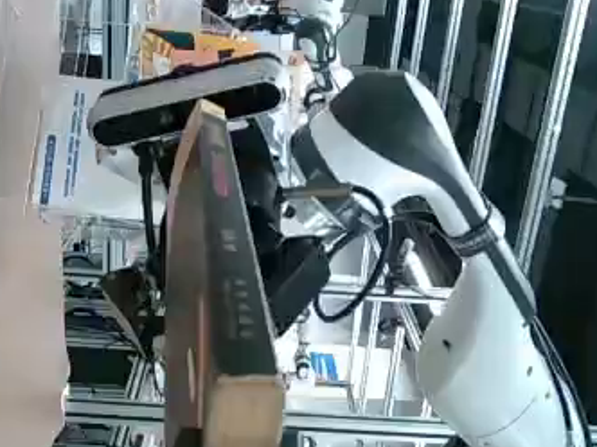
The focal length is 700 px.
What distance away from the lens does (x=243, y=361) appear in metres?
0.12

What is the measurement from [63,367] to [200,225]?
1268 millimetres

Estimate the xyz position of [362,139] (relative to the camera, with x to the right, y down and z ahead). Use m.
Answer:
(0.045, -0.061, 0.507)

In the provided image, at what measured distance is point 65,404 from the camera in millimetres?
1377

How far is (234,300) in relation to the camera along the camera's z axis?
14.1 centimetres

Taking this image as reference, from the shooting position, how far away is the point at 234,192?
19.8cm

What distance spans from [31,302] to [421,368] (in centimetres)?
74.1

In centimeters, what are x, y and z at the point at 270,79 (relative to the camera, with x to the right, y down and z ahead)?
(-1.5, -7.6, 37.3)

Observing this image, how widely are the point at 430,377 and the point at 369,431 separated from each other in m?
1.25

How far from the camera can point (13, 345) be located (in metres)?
1.03

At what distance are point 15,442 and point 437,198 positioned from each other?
85.8cm

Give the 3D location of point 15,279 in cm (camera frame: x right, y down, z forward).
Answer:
(-42.0, 8.3, 101.9)

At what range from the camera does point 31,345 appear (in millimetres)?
1126

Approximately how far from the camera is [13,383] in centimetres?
104.2

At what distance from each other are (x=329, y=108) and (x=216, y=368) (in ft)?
1.41

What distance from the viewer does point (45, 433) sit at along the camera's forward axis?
1239 millimetres

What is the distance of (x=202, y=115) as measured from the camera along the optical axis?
0.921 feet

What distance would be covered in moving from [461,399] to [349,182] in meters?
0.20
